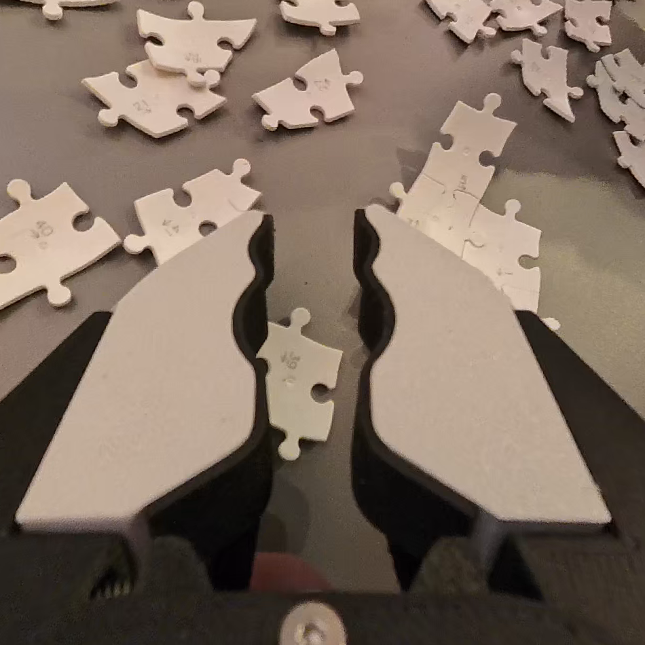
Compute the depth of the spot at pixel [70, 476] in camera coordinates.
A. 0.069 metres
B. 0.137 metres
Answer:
A
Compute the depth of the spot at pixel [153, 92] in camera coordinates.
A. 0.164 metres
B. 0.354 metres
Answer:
A
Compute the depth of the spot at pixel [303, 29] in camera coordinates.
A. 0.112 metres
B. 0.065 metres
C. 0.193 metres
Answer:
C
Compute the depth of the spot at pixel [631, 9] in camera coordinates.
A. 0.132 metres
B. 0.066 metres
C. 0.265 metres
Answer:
C
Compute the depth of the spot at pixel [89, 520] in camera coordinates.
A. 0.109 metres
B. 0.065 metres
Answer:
B
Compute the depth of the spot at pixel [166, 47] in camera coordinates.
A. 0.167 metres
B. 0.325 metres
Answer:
A
